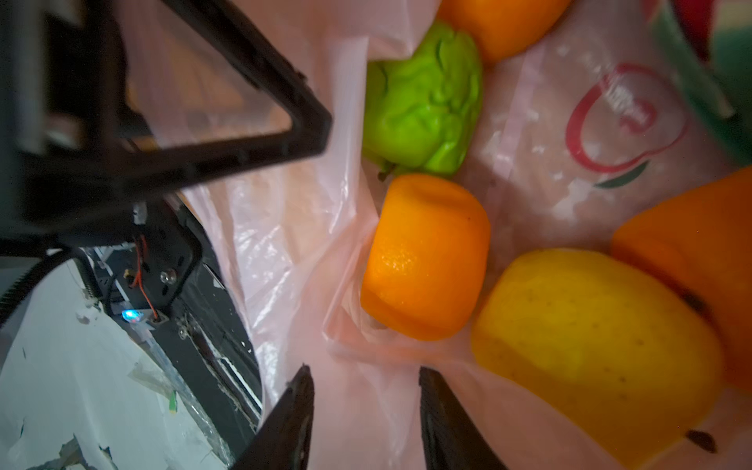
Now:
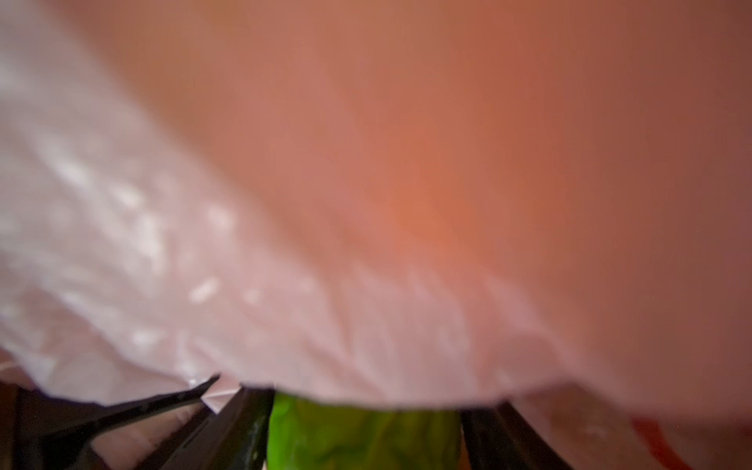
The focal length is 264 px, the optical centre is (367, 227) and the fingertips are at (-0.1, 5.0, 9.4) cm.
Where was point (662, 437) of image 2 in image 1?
[581, 126]
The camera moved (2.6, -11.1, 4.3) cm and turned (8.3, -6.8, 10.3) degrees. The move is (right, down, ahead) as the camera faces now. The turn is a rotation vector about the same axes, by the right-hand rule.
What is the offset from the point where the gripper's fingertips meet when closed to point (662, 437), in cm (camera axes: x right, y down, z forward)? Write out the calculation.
In image 1: (581, 126)
Lens distortion: small
With the camera's turn undone = (581, 126) rotated by (-8.3, 6.8, -10.3) degrees = (604, 119)
Shift in y = 119 - 437 = -318 px
Pixels from centre = 119 - 227 = -108 px
Depth = (focal length * move down - pixels from centre * move ahead) / shift = (264 * (-11.1) - (-108) * 4.3) / (-318) = (-2930.4 - (-464.4)) / (-318) = -2466 / (-318) = 7.8 cm
Right of the camera: about 8.7 cm
Down from the camera: about 5.8 cm
From the fingertips = (right, down, depth) - fingertips = (8.7, 5.8, 7.8) - (-0.1, 5.0, 9.4) = (8.8, 0.8, -1.6) cm
Between the fingers? no
